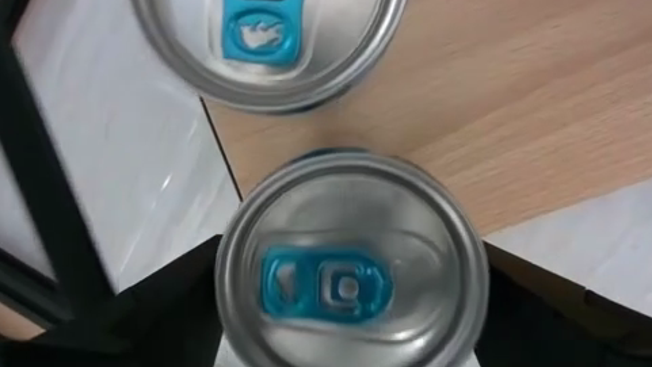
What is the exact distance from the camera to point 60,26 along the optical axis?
24.9 cm

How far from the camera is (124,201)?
0.262 meters

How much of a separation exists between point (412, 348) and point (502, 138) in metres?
0.153

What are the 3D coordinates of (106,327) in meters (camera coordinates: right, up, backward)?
(-0.031, -0.020, -0.060)

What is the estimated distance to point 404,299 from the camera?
0.266 feet

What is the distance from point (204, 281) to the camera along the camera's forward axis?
8.2 centimetres

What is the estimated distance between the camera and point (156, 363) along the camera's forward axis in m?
0.063

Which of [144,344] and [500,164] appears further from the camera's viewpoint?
[500,164]

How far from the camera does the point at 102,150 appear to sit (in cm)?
25.9

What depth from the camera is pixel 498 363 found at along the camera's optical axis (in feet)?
0.286

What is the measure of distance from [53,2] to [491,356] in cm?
28.9

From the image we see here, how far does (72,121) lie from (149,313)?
23.8 centimetres

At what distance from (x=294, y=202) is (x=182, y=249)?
0.672 ft

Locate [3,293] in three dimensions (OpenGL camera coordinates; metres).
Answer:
(-0.198, -0.068, -0.256)

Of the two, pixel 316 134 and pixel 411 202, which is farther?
pixel 316 134

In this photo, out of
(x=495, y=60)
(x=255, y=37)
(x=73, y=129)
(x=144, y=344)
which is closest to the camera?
(x=144, y=344)

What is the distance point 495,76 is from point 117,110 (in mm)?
210

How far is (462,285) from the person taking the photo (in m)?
0.081

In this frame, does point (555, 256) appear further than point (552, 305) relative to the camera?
Yes

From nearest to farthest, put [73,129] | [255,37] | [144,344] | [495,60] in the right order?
[144,344] < [255,37] < [495,60] < [73,129]

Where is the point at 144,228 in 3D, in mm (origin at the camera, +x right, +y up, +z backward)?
(-113, -28, -265)

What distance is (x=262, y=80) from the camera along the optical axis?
0.265 feet

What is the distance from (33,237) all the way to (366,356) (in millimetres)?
268
